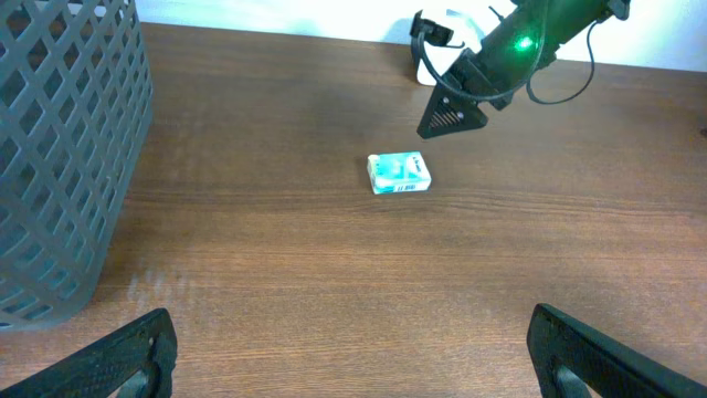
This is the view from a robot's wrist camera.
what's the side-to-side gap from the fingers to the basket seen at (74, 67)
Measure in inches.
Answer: For the basket: 8.6 inches to the left.
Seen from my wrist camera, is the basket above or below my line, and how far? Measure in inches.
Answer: Offset is 1.7 inches up.
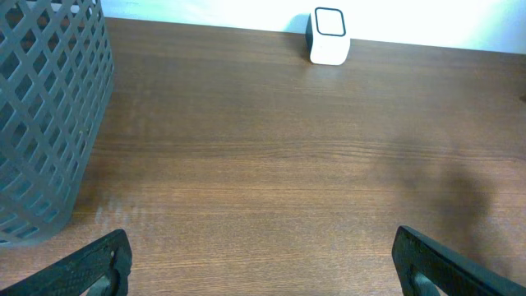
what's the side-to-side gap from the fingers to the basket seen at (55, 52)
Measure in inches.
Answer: For the basket: 8.6 inches to the left.
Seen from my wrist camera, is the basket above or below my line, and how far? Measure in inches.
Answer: Offset is 1.6 inches up.
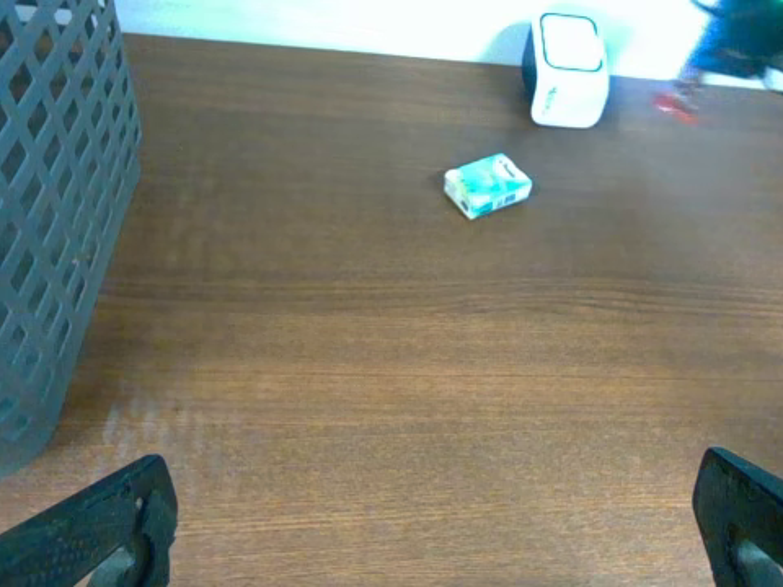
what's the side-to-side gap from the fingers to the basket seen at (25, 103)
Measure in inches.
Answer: For the basket: 8.6 inches to the left.
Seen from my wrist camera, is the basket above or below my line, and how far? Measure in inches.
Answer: Offset is 1.6 inches up.
